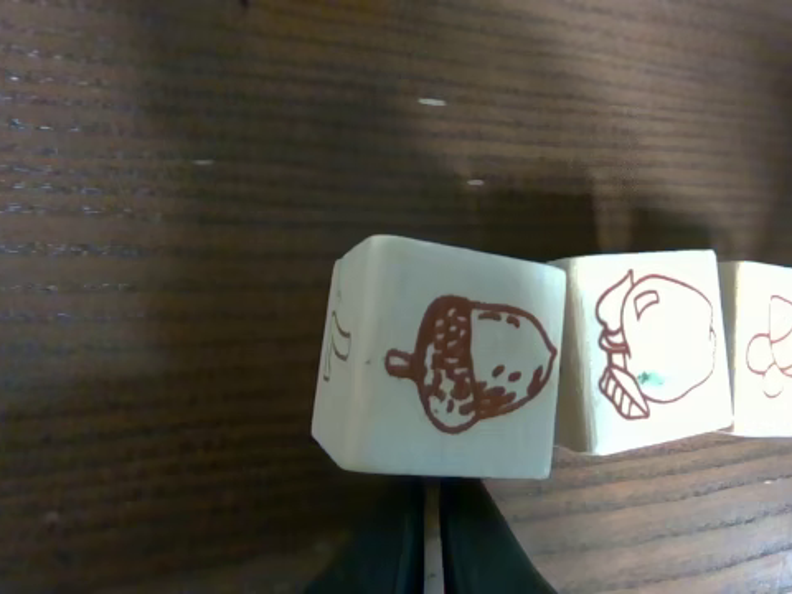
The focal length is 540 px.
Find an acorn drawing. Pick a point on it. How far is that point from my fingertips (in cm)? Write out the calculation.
Where the fingertips would meet: at (425, 488), depth ≈ 9.5 cm
Acorn drawing: at (477, 365), depth ≈ 7.3 cm
Forward = object depth - fingertip depth = 7.3 - 9.5 = -2.2 cm
Right of the fingertips ≈ 0.7 cm
Down from the fingertips ≈ -2.5 cm
Straight-line distance = sqrt(forward^2 + right^2 + down^2) = sqrt((-2.2)^2 + 0.7^2 + (-2.5)^2) = 3.4 cm
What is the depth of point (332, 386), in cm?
7.7
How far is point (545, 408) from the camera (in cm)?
7.7
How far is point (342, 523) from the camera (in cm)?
9.4
